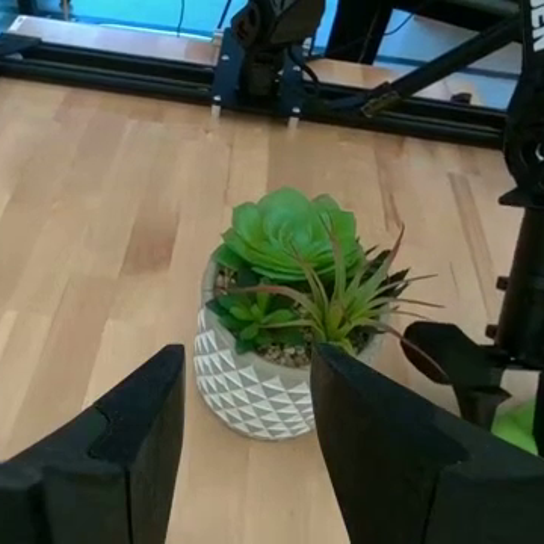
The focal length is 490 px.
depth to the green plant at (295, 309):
0.306 m
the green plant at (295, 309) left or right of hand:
right
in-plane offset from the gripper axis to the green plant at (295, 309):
right: 0.048 m / down: 0.068 m
